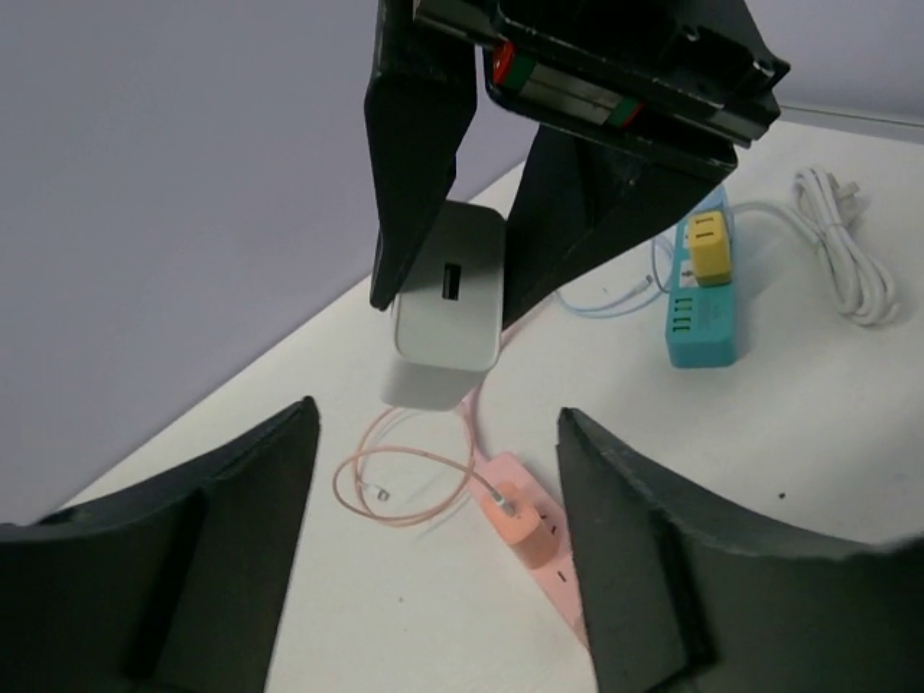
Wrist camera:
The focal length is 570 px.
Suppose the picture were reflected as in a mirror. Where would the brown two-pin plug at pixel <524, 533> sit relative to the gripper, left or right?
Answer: left
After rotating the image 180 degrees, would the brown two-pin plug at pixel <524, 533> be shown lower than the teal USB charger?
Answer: no
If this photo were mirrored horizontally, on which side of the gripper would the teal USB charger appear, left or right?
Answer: left
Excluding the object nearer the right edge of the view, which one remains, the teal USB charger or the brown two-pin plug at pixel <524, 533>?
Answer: the brown two-pin plug
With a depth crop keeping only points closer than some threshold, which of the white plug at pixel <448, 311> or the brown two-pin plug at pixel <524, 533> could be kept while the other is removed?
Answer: the white plug
